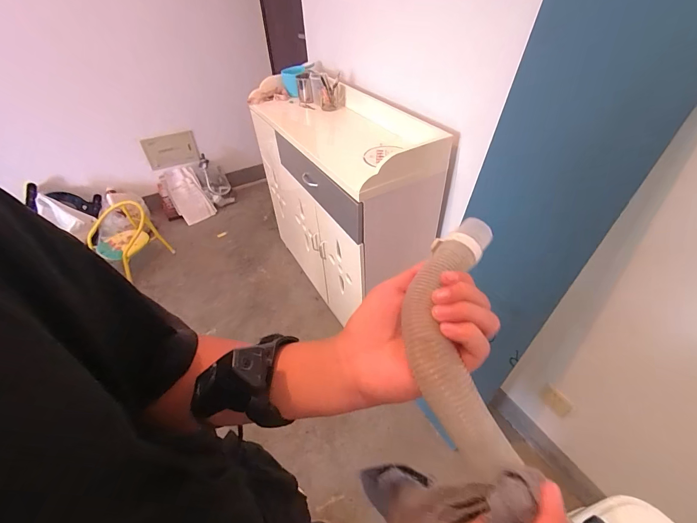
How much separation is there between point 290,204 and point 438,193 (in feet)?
2.52

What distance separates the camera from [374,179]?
887 millimetres

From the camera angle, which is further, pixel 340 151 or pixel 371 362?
pixel 340 151

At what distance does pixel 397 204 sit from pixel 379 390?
33.67 inches

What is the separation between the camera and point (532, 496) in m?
0.20

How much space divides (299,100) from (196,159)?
1.26 meters

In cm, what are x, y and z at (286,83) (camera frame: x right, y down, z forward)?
(-27.5, -78.6, 146.5)

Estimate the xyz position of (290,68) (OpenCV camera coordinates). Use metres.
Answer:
(-0.251, -0.841, 1.443)

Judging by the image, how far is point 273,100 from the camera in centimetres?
149.0

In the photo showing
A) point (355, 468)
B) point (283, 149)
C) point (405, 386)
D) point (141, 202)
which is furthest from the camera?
point (141, 202)

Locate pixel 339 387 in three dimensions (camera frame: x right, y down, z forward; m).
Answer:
(-0.007, 0.093, 0.246)

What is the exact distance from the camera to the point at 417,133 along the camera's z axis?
1.08 metres

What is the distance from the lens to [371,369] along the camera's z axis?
24.1 centimetres

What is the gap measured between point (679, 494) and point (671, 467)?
0.197 feet

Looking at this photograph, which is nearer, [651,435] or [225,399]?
[225,399]

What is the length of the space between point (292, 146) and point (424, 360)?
1.13 m

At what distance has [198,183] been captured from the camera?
235.0cm

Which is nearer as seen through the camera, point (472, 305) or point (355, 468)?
point (472, 305)

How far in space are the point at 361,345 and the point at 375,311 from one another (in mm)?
32

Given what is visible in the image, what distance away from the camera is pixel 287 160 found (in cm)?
134.8

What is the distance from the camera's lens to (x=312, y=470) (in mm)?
1161

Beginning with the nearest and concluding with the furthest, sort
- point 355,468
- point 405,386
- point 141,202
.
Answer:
point 405,386
point 355,468
point 141,202

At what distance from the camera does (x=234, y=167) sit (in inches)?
96.07
